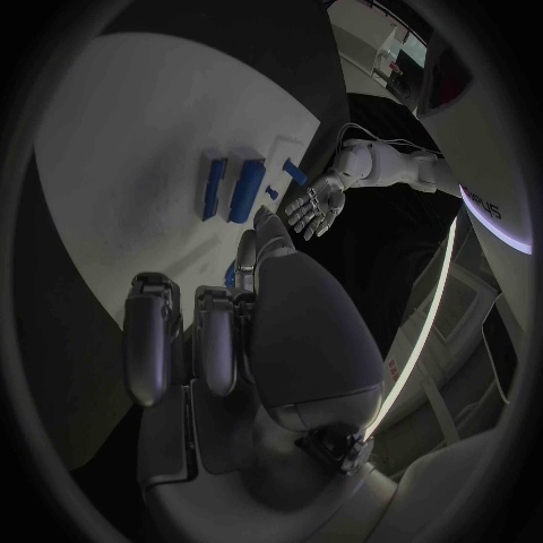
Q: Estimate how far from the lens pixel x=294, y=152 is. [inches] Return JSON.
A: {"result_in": 10.6}
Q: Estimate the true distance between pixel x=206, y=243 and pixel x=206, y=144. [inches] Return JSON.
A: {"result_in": 4.7}
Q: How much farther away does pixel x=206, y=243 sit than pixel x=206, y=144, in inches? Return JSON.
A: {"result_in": 4.0}
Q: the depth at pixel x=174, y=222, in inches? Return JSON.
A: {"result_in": 5.1}
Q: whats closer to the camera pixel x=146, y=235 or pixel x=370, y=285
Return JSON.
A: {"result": "pixel x=146, y=235"}
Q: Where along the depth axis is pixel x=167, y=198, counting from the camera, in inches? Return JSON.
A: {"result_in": 4.2}
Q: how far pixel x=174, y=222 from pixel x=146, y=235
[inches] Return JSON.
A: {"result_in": 1.2}
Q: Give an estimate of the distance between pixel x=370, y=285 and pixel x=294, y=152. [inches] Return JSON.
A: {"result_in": 35.4}
